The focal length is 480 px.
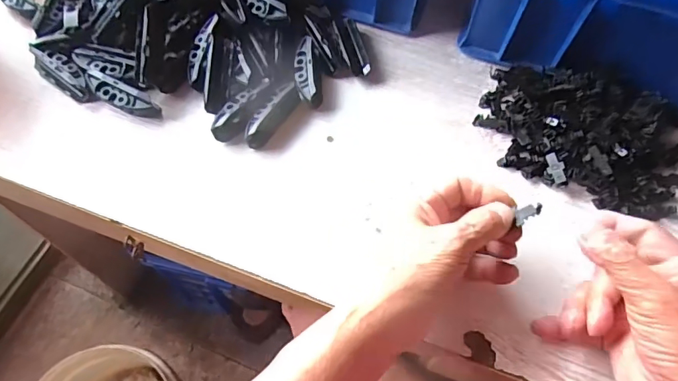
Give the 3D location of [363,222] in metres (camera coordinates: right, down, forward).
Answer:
(0.020, 0.026, 0.390)

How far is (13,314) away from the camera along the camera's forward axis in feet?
3.53

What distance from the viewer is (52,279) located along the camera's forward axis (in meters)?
1.12

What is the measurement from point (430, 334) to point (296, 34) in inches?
11.62

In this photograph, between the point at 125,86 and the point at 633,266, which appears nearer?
the point at 633,266

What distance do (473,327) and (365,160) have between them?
16.3cm

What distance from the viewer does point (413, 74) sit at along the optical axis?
0.46 m

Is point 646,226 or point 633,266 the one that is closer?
point 633,266

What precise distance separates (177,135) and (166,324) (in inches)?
31.16

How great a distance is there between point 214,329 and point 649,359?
0.94 metres

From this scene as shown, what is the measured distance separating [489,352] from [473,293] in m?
0.04

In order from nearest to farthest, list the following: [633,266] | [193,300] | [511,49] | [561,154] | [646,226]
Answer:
[633,266], [646,226], [561,154], [511,49], [193,300]

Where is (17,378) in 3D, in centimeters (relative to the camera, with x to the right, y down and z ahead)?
(-74.0, 43.3, 109.8)

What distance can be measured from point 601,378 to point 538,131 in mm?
202

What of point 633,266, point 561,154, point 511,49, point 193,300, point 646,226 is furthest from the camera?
point 193,300

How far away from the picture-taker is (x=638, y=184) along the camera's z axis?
0.39 meters

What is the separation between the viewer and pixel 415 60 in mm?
472

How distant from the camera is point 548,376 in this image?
341 mm

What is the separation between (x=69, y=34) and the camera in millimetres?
440

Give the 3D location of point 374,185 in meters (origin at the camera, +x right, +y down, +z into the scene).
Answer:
(0.030, -0.004, 0.408)

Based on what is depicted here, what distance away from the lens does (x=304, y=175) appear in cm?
41.3

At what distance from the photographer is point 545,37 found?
1.428 feet

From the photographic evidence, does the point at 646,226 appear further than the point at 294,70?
No
